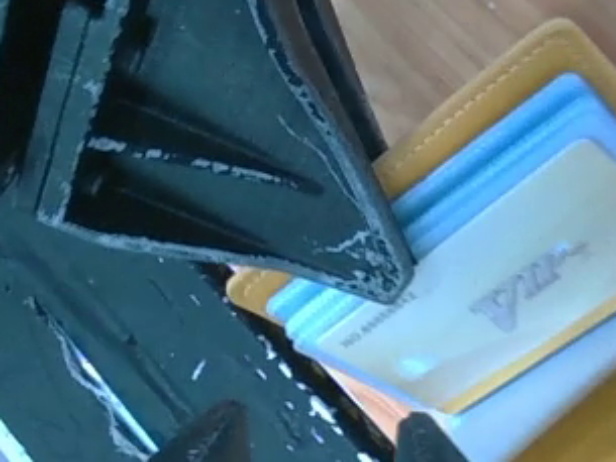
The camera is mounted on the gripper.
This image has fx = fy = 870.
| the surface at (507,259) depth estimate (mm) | 197 |
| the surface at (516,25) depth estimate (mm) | 243 |
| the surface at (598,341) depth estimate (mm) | 210 |
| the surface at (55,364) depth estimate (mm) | 339 |
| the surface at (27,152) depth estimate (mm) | 171 |
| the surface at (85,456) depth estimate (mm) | 332 |
